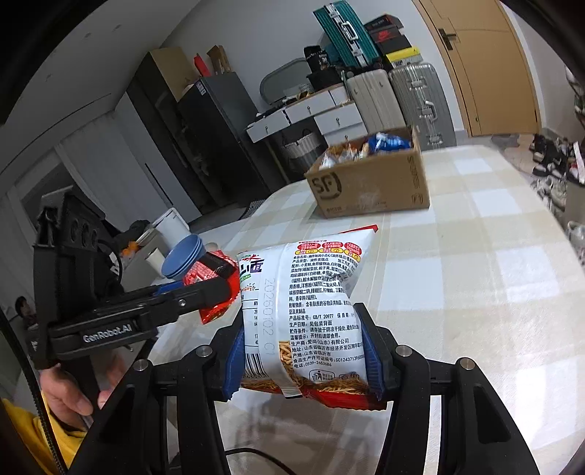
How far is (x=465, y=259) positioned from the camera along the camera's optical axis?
0.226 meters

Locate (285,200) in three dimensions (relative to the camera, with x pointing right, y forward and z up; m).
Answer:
(-0.052, 0.645, 0.155)

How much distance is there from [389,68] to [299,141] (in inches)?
39.41

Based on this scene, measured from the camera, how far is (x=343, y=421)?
0.529 ft

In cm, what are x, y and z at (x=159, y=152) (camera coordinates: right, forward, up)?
(-199.9, 244.0, 140.3)

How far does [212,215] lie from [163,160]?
3.683 feet

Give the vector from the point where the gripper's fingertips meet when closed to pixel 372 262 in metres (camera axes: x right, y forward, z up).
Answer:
(0.097, 0.179, 0.024)

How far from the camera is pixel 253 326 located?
0.096 m

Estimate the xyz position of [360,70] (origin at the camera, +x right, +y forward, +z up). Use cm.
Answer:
(42.7, 122.6, 137.0)

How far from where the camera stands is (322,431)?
0.161 m

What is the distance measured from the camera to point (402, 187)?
0.326 meters

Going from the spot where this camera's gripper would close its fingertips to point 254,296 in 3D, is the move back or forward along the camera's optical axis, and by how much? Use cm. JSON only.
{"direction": "back", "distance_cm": 2.6}

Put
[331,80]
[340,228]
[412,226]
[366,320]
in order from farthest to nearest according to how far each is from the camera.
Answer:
[331,80], [340,228], [412,226], [366,320]

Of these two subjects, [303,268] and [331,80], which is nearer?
[303,268]

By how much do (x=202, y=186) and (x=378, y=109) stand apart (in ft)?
7.584

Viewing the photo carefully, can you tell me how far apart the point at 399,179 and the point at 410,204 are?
49mm

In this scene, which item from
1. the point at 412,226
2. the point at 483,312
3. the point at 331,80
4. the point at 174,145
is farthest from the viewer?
the point at 174,145

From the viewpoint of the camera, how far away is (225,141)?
198.0 cm

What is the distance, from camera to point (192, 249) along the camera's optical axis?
2.192 ft

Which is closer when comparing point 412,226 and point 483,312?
point 483,312

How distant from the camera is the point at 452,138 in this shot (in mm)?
1243

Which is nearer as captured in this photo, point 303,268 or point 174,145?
point 303,268

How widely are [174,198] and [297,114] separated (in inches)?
94.33

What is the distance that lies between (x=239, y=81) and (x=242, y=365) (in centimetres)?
271.4

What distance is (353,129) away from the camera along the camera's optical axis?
1548 mm

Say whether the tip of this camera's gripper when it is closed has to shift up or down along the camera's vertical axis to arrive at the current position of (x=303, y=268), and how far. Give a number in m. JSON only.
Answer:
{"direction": "up", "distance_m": 0.029}

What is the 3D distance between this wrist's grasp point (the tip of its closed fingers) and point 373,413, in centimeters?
12.5
